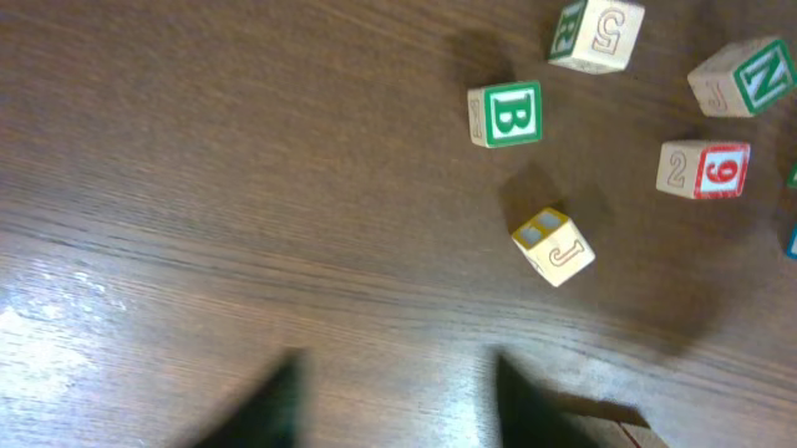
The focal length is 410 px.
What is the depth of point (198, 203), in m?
0.235
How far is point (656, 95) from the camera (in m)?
0.242
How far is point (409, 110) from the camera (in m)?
0.232
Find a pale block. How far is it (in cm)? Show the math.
Location: (549, 240)
Endpoints: (533, 218), (574, 273)
Size in pixels = sqrt((574 - 533)^2 + (273 - 218)^2) = 69 px
Physical size ≈ 4.0 cm
Depth = focal length * physical size / size in pixels = 410 * 4.0 / 69 = 23.8 cm
